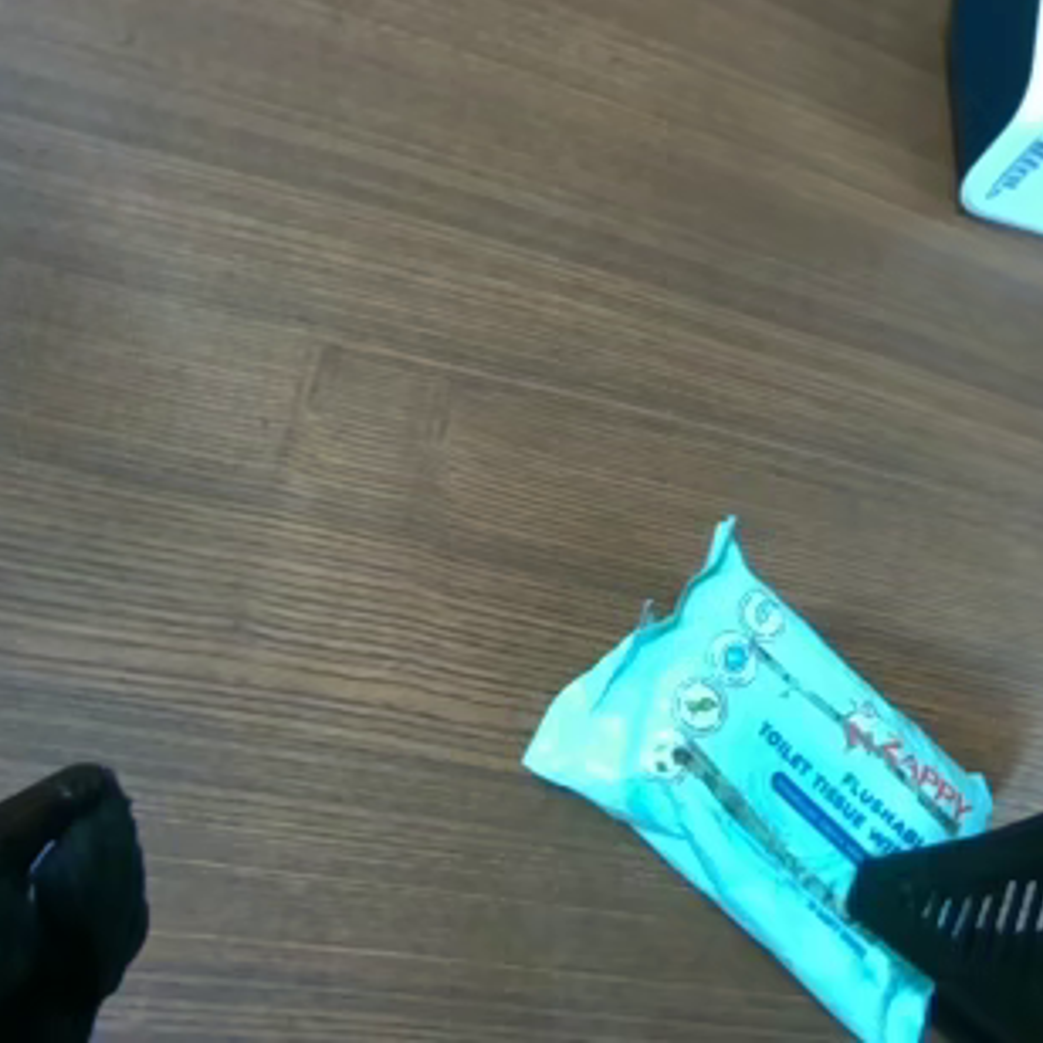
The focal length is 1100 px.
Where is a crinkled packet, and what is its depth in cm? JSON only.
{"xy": [722, 736], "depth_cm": 28.1}
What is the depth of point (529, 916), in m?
0.273
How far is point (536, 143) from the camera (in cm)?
35.5
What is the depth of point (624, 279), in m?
0.350
